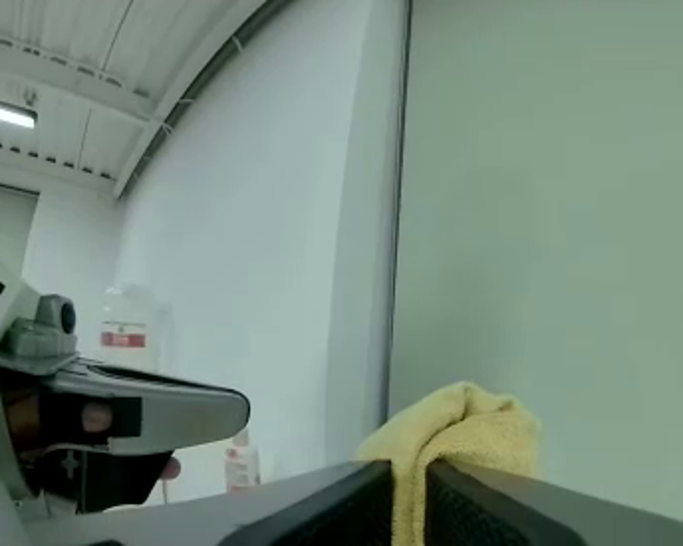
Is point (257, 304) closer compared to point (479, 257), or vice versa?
point (479, 257)

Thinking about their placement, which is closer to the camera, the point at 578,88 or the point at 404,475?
the point at 404,475

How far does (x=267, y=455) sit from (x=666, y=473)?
2.698ft

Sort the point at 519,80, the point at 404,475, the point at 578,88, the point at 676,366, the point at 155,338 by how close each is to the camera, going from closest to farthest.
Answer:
1. the point at 404,475
2. the point at 676,366
3. the point at 578,88
4. the point at 519,80
5. the point at 155,338

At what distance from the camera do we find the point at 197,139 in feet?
4.782

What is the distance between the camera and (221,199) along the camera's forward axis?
3.500 feet

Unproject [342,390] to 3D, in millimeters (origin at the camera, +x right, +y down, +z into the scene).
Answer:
(-3, 236, 585)

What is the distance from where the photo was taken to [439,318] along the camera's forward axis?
0.592 metres

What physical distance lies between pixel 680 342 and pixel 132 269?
2.568 metres

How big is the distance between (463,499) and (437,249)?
0.600m

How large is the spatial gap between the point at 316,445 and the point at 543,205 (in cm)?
65.0

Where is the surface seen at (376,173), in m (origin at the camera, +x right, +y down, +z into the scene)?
(0.080, -0.246, 0.737)

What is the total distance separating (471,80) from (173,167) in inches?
62.44

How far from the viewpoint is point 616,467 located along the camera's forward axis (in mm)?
295

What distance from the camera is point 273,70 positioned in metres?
1.084

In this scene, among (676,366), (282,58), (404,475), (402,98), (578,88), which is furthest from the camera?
(282,58)

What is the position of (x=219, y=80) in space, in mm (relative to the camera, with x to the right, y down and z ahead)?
(-687, -1043, 1536)

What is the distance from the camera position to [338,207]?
640 mm

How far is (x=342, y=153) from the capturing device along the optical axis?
2.209 feet

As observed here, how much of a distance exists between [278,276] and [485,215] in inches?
19.12

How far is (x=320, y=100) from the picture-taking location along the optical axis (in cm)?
79.3

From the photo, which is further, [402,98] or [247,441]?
[402,98]

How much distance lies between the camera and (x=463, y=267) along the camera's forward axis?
1.902 ft
